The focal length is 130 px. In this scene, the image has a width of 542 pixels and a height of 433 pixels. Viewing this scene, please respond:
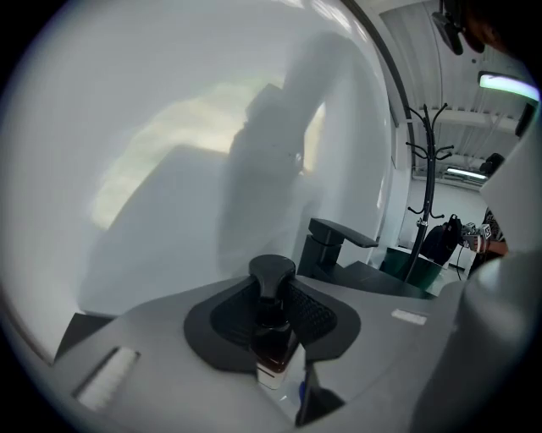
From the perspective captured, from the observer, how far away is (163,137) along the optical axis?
3.76 inches

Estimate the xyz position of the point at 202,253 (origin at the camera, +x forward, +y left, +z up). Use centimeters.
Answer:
(14.7, 8.6, -4.7)

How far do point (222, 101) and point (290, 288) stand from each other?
0.209m

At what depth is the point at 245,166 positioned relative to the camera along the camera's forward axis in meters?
0.152

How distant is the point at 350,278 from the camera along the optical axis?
14.8cm

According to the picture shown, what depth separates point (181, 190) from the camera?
12.0 centimetres

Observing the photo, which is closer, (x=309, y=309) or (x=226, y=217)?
(x=309, y=309)

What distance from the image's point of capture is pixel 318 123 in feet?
0.655

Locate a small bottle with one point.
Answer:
(273,355)

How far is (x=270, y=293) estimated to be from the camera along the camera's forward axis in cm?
9.4

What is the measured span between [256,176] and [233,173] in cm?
3.1

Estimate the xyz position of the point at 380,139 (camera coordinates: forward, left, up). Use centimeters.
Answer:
(40.0, -47.0, 32.8)

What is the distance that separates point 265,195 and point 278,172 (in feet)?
0.131

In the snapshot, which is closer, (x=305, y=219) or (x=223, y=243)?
(x=223, y=243)

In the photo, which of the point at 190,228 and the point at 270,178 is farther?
the point at 270,178

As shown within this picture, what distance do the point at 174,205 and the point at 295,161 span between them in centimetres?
17.6

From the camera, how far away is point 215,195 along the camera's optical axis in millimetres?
141

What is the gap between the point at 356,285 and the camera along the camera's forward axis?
5.49 inches

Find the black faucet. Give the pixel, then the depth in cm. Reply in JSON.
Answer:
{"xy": [334, 246], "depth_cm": 16.5}
